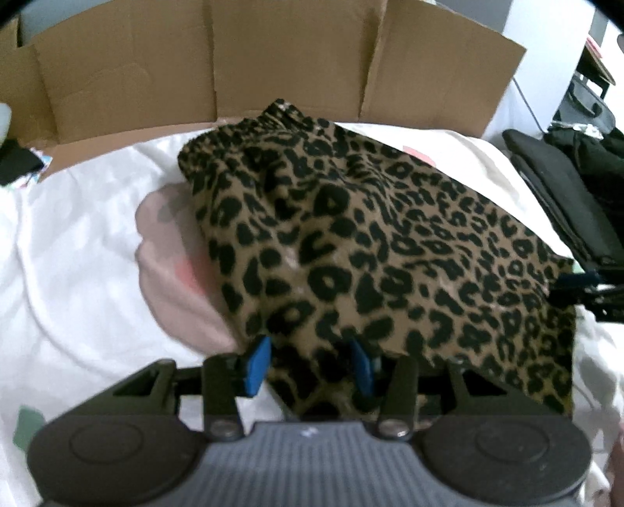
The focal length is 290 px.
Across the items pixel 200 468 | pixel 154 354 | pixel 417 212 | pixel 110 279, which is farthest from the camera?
pixel 417 212

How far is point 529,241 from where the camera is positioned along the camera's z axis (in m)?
0.249

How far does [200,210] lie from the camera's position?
0.687 feet

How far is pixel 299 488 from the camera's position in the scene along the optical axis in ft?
0.133

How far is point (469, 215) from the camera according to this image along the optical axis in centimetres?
26.0

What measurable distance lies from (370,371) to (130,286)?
0.613 ft

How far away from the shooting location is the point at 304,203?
0.210 metres

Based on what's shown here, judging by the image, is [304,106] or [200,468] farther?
[304,106]

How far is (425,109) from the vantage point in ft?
1.250

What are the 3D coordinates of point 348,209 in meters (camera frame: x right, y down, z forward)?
(0.025, -0.045, 0.204)

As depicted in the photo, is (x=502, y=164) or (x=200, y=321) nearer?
(x=200, y=321)

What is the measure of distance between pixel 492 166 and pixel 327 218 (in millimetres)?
302

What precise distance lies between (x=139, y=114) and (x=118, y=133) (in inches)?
2.08

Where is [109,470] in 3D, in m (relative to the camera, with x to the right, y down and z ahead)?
(-0.042, 0.041, 0.038)

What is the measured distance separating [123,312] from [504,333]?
11.15 inches

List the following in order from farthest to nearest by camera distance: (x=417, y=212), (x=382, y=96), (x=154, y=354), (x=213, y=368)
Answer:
(x=382, y=96) > (x=417, y=212) > (x=154, y=354) > (x=213, y=368)

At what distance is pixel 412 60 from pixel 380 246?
0.306m

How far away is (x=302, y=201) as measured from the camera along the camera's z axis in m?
0.210

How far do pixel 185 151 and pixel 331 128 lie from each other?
0.504ft

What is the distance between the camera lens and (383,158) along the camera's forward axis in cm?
29.1

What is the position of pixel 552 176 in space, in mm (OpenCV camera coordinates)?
(394, -158, 339)

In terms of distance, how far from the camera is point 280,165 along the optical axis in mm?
225
